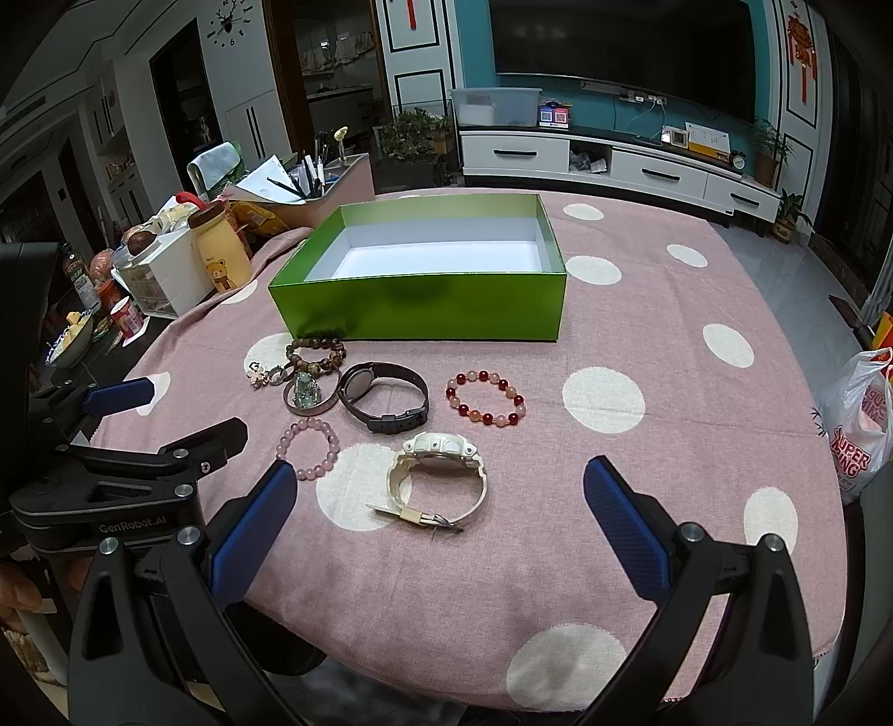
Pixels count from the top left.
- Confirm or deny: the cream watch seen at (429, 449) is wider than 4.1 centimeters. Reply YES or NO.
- YES
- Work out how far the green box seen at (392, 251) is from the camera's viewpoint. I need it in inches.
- 18.1 inches.
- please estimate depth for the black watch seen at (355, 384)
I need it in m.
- 0.272 meters, roughly.
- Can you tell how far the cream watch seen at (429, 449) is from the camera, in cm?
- Estimated at 20.3 centimeters.
